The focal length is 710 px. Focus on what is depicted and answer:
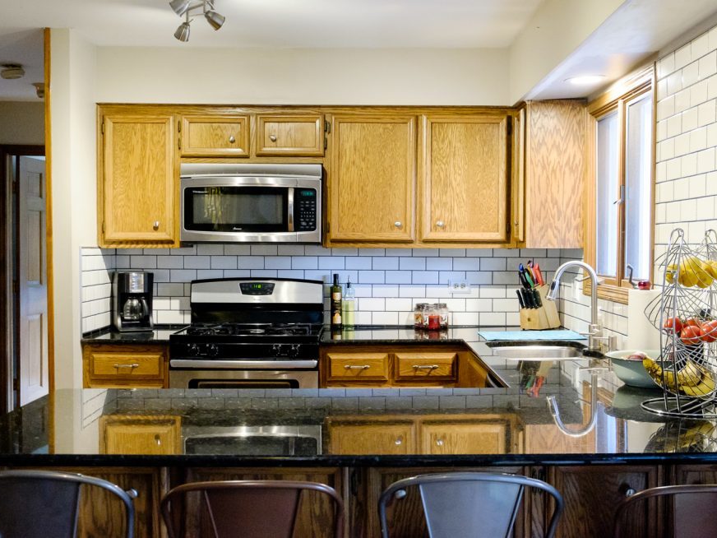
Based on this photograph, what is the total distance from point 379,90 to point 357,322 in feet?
4.43

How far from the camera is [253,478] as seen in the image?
170 centimetres

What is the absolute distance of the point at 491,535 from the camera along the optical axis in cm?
138

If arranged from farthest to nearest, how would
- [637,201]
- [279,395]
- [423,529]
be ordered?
[637,201] > [279,395] > [423,529]

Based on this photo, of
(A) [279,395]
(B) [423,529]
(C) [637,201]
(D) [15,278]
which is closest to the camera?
(B) [423,529]

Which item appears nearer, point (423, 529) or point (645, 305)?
point (423, 529)

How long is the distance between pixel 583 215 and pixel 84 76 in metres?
2.69

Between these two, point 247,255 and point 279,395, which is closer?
point 279,395

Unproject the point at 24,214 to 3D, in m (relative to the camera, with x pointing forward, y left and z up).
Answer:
(5.43, 2.53, 0.41)

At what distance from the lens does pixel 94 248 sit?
3865 mm

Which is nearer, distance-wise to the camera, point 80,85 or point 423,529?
point 423,529

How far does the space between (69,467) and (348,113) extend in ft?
8.32

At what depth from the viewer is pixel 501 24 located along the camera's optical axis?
341 centimetres

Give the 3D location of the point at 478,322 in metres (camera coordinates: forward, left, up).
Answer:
(4.19, -0.71, -0.32)

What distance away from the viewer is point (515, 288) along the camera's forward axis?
13.8ft

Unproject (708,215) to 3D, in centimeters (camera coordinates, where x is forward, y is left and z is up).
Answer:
(229, -115, 17)

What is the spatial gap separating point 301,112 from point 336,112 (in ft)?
0.62

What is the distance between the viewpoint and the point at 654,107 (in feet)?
8.93

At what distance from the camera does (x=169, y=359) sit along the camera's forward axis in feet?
12.1

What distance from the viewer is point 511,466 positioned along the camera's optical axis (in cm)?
165

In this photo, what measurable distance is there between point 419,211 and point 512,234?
519 mm

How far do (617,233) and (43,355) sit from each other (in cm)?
456

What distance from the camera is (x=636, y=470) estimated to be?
5.59ft
